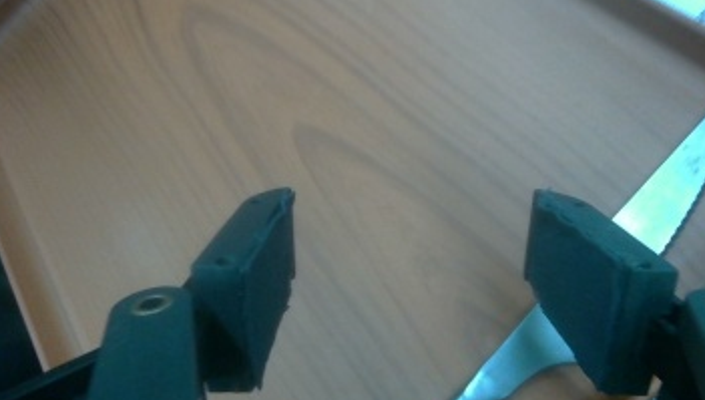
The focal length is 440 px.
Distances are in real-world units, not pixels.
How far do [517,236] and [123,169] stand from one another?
188 mm

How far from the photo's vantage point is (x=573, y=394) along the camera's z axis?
5.04 inches

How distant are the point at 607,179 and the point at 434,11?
95mm

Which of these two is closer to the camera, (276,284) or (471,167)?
(276,284)

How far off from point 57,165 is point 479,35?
225 millimetres

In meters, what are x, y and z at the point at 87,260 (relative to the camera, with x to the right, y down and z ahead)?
(-0.128, 0.029, 0.216)

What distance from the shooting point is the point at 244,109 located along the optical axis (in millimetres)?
202

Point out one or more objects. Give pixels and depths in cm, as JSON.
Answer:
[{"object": "serrated knife", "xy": [649, 206], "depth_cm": 13.1}]

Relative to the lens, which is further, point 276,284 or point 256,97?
point 256,97

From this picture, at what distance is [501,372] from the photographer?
13.5cm

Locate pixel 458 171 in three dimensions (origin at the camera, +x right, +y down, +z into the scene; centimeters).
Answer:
(3.9, -1.0, 15.9)

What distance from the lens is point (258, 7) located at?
214 mm

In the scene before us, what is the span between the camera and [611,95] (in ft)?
0.476

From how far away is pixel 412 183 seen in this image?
0.164m

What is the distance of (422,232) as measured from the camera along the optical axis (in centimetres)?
15.8

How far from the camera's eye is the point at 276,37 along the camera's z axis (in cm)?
20.5

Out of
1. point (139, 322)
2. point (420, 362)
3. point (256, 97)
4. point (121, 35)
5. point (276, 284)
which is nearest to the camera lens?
point (139, 322)

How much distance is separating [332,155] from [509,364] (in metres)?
0.100
